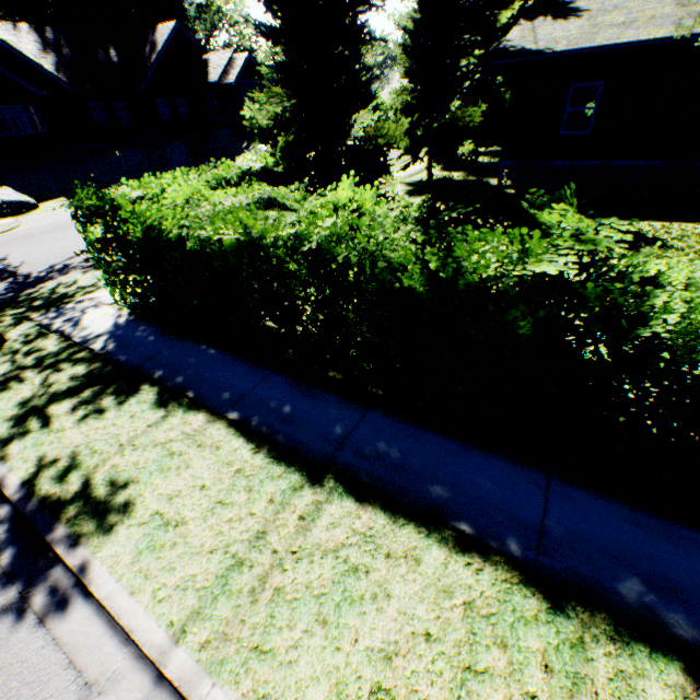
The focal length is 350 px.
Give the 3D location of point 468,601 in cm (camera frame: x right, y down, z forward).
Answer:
(98, 207, 288)

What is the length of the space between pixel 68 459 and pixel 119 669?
2656mm

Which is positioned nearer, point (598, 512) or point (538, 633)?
point (538, 633)

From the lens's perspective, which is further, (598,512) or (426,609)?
(598,512)

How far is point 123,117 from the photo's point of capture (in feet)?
123

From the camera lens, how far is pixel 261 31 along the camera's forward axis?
8.52 m

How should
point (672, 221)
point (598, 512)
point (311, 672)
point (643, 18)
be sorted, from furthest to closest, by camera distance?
point (643, 18) → point (672, 221) → point (598, 512) → point (311, 672)

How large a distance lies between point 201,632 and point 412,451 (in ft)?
8.51

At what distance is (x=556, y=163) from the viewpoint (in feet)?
46.3

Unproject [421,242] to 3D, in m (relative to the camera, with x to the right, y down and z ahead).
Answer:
(0.75, -1.13, 3.68)

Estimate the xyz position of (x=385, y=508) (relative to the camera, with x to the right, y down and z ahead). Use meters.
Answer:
(0.36, 1.62, 3.59)

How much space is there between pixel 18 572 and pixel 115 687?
170 cm

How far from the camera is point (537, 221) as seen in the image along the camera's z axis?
3.69m

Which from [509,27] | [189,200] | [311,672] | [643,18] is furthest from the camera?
[509,27]

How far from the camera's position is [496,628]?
8.93 ft

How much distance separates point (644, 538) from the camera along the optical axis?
318cm

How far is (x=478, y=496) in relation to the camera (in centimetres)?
364

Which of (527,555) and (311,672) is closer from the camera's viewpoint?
(311,672)

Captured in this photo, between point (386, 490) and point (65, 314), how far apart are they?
834cm

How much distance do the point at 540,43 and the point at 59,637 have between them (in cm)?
1871

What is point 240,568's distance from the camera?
10.6 ft

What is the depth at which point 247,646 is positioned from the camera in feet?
8.99

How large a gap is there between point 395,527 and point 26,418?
5.50 meters
